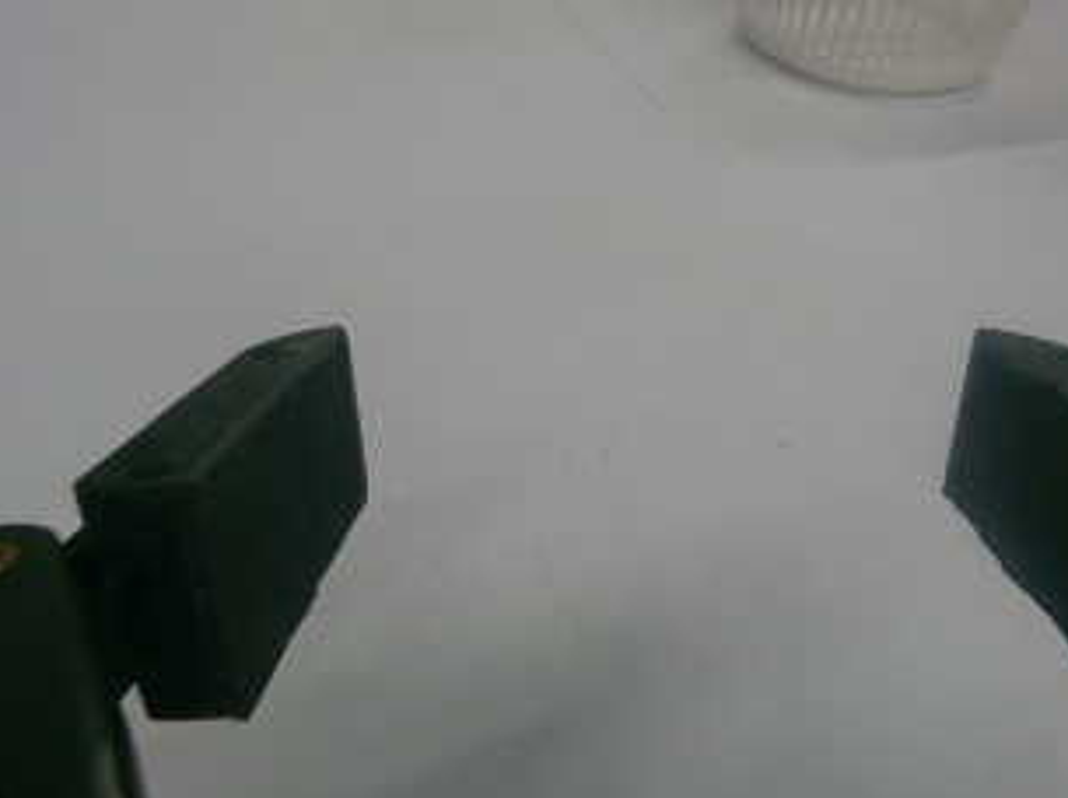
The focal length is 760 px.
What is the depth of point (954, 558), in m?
0.159
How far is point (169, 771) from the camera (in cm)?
11.0
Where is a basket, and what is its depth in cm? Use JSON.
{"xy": [880, 40], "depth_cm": 30.2}
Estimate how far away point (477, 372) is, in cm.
17.6
